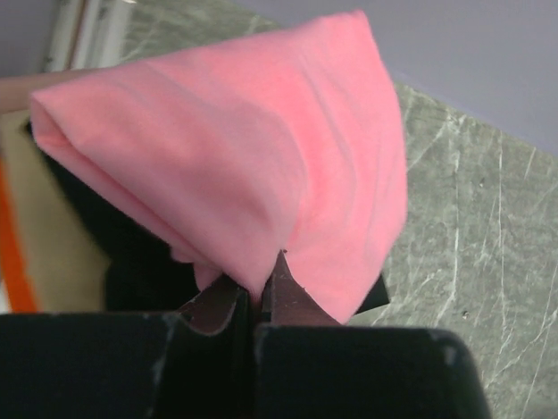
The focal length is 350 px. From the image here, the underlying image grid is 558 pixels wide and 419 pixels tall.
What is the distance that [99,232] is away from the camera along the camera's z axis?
0.564 ft

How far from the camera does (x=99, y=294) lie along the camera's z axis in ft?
0.564

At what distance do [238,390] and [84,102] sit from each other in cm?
10.3

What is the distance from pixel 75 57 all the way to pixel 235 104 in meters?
0.256

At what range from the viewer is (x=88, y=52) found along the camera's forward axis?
0.312 meters

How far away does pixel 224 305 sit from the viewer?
0.085 metres

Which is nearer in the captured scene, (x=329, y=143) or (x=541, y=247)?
(x=329, y=143)

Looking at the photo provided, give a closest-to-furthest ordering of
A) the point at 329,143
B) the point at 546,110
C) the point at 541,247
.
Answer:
the point at 329,143, the point at 546,110, the point at 541,247

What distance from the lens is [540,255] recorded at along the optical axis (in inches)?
22.92

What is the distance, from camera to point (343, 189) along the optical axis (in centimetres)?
16.9

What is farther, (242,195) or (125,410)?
(242,195)

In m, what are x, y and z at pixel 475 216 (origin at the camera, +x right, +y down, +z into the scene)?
(0.289, 0.010, 0.511)

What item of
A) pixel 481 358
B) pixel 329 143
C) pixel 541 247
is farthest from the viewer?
pixel 541 247

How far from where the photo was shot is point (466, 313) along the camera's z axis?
50.0 centimetres

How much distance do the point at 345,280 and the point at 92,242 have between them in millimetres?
129

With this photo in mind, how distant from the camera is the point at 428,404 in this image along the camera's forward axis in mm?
29

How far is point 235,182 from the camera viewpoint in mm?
128

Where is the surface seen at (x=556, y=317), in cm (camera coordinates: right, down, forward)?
(48.2, 18.8, 60.0)

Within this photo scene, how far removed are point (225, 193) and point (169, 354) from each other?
0.092m

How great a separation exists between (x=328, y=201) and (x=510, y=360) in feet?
1.851

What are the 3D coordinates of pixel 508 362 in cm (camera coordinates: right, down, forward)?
(36.1, 24.0, 54.1)

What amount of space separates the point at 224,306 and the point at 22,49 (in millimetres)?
323

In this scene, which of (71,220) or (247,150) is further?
(71,220)
